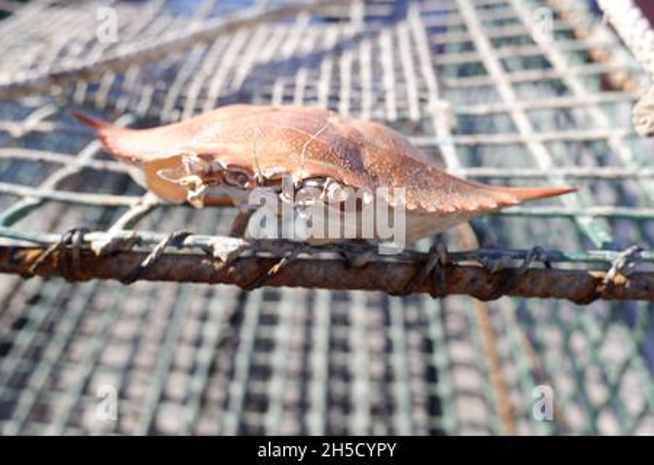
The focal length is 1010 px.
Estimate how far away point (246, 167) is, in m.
0.257
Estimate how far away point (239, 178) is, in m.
0.261
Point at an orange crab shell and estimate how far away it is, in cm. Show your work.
Pixel: (307, 157)
Edges: (76, 114), (573, 188)
Span in the image = √((573 − 76)² + (188 − 114)²) = 502 px
True span ≈ 13.5 cm
Depth = focal length × true span / span in the image = 1010 × 13.5 / 502 = 27.2 cm
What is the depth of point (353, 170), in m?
0.261
